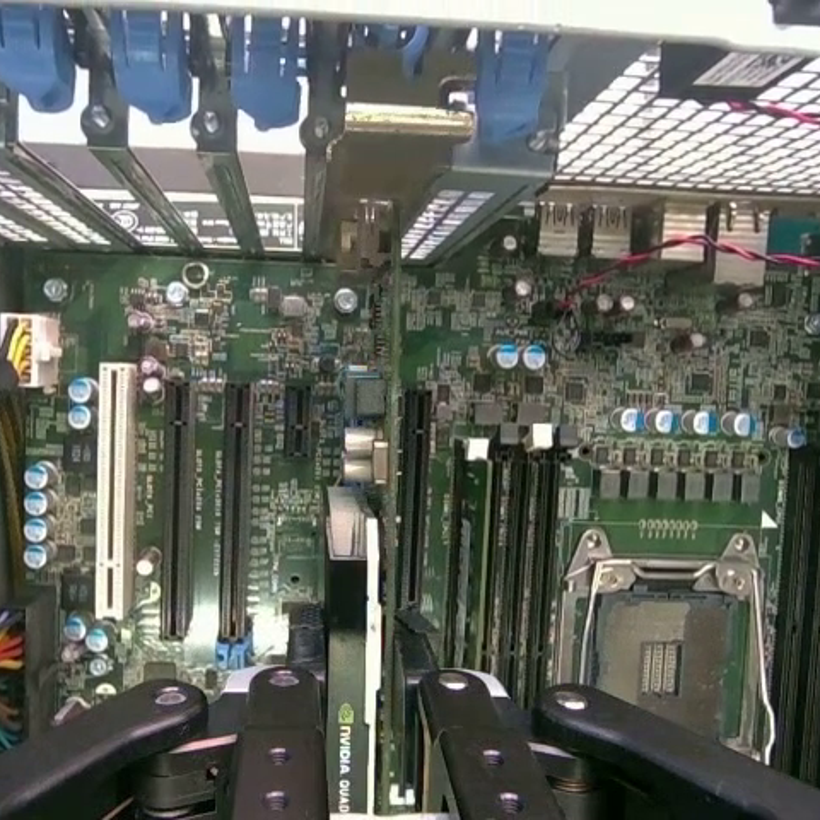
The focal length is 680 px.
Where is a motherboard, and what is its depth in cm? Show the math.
Pixel: (562, 465)
Edges: (28, 527), (815, 521)
Size in the image = √((815 - 28)² + (527 - 521)²) = 787 px
Actual size ≈ 28.1 cm
Distance = focal length · actual size / size in the image = 680 · 28.1 / 787 = 24.3 cm
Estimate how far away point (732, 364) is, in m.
0.241
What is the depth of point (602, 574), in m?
0.240
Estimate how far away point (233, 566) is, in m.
0.237
